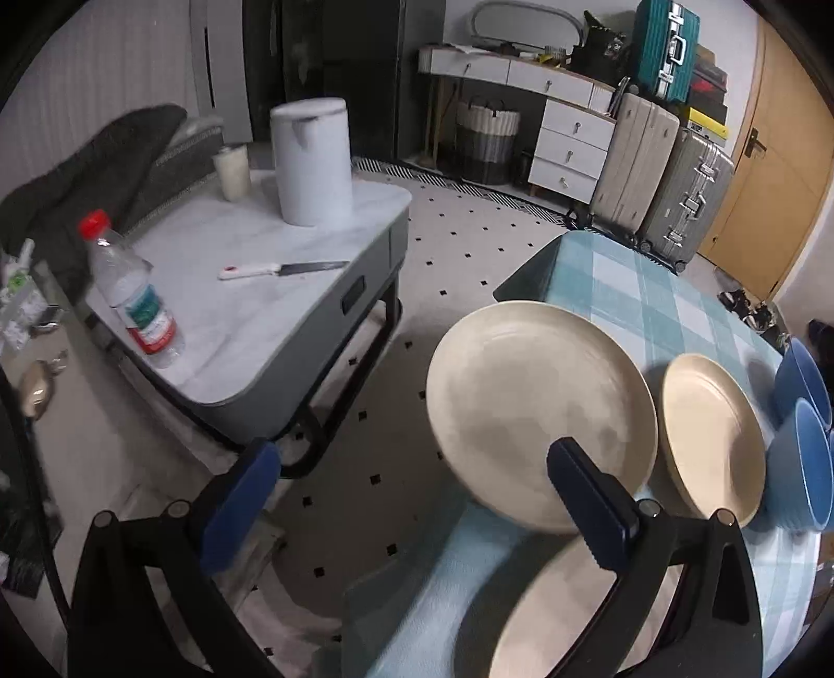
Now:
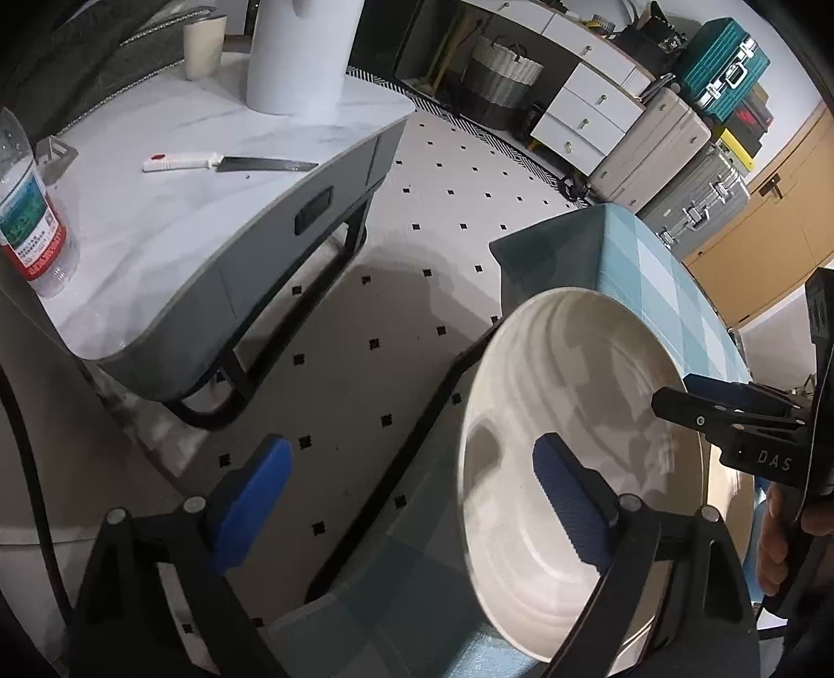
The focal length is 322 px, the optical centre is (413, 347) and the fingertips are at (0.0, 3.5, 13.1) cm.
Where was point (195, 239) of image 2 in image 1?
[274, 324]
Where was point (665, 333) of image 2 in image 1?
[620, 317]
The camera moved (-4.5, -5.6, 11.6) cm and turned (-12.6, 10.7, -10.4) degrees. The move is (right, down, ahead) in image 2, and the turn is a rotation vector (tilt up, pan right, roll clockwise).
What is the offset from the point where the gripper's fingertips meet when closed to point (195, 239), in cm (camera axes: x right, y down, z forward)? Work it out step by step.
In image 1: (274, 324)
Lens distortion: too large to triangulate
Depth ≈ 21.6 cm
Right of the camera ≈ -18.6 cm
Down from the camera ≈ -9.2 cm
From the fingertips = (right, down, depth) - fingertips = (-18.6, -9.2, 21.6) - (0.0, 3.5, 13.1) = (-18.6, -12.7, 8.5) cm
Would the fingertips close on that exact spot? no
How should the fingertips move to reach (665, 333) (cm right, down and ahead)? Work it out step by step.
In image 1: (620, 317)
Lens distortion: too large to triangulate
Depth ≈ 23.0 cm
Right of the camera ≈ 23.3 cm
Down from the camera ≈ -1.3 cm
From the fingertips = (right, down, depth) - fingertips = (23.3, -1.3, 23.0) - (0.0, 3.5, 13.1) = (23.3, -4.8, 9.9) cm
Would the fingertips close on that exact spot? no
